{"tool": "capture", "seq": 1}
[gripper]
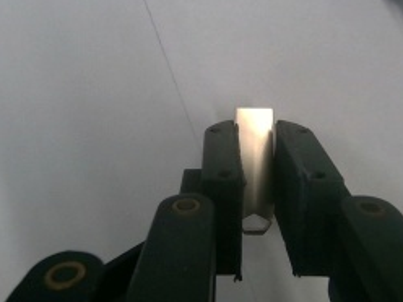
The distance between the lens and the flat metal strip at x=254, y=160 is 9.3 centimetres.
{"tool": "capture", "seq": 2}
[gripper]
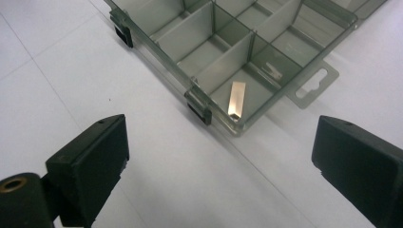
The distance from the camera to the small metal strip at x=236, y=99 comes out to 18.2 centimetres.
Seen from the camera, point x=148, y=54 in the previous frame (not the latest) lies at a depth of 13.2 centimetres.
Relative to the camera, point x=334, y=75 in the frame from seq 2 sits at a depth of 15.0 centimetres.
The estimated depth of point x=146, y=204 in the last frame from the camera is 16.4 centimetres.
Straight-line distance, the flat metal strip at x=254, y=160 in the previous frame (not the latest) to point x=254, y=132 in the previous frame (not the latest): 0.7 centimetres.
